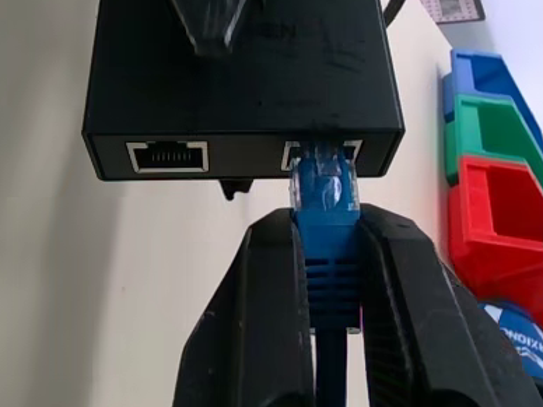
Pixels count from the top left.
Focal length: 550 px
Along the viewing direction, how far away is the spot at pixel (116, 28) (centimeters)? I'd estimate 11.0 centimeters.
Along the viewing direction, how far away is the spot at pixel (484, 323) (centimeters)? I'd estimate 6.9 centimeters.
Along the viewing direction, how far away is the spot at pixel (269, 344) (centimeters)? I'd estimate 6.3 centimeters.
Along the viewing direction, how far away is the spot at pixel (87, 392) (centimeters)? I'd estimate 17.6 centimeters.
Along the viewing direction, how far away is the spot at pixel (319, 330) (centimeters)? I'd estimate 9.0 centimeters.
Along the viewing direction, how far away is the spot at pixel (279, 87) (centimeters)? I'd estimate 11.3 centimeters.
